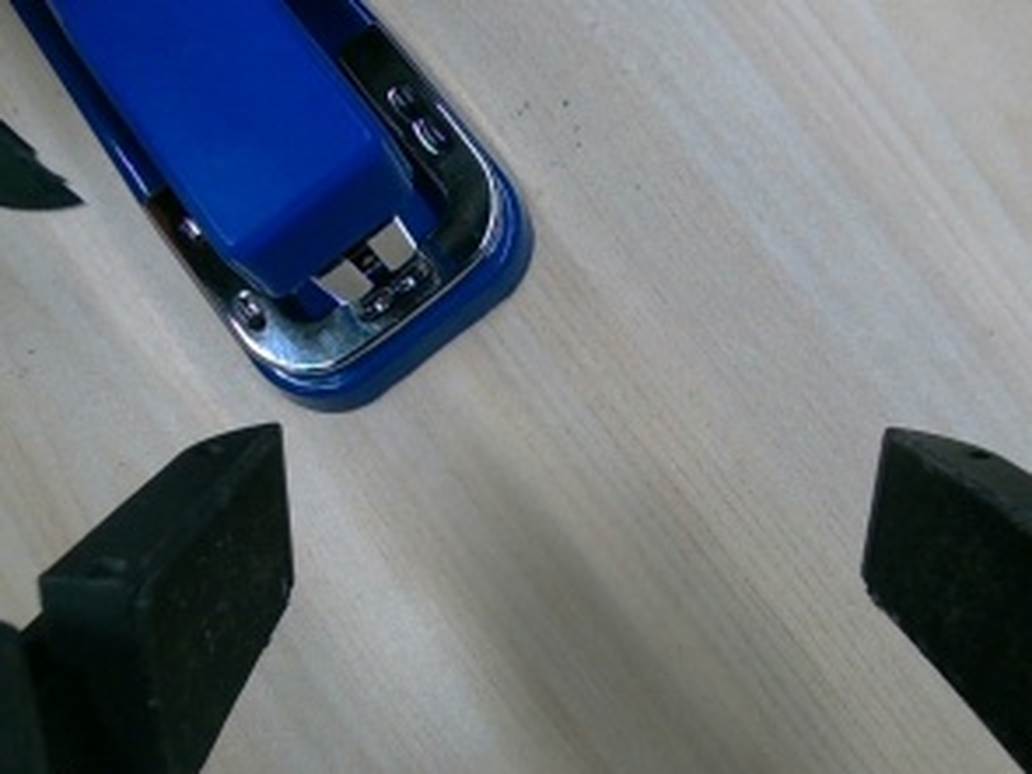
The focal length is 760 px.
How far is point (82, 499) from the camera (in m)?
0.15
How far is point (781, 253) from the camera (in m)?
0.14
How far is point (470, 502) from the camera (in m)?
0.14
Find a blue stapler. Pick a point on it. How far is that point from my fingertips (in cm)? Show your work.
Where the fingertips would meet: at (573, 464), depth ≈ 11.2 cm
Blue stapler: at (327, 194), depth ≈ 8.7 cm
Ahead = object depth − fingertip depth = 8.7 − 11.2 = -2.5 cm
Right of the fingertips ≈ -3.0 cm
Down from the fingertips ≈ -3.2 cm
Straight-line distance = √(ahead² + right² + down²) = √((-2.5)² + (-3.0)² + (-3.2)²) = 5.0 cm
